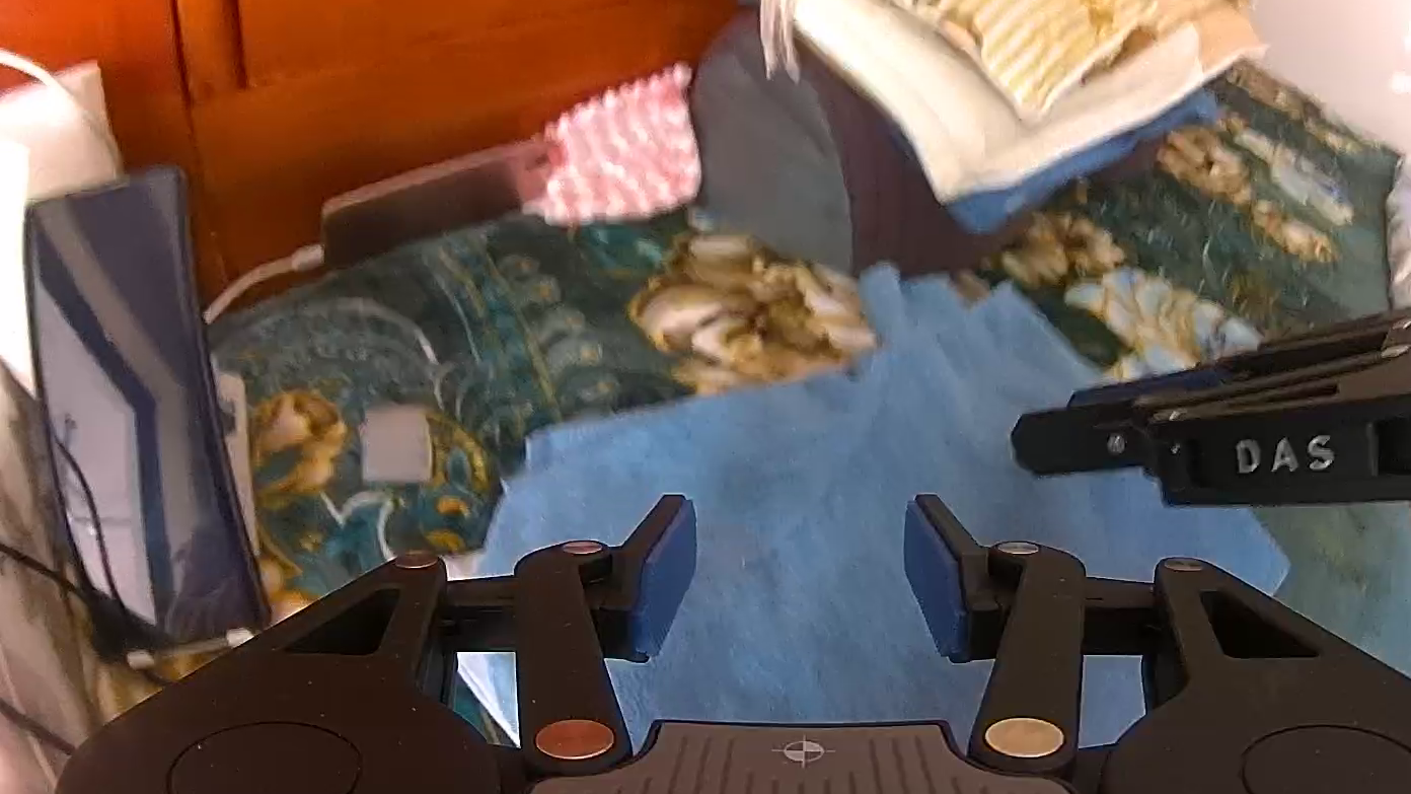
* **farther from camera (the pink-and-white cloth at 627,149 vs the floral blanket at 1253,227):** The floral blanket
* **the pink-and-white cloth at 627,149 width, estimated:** 9.1 cm
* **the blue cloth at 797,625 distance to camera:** 17.3 cm
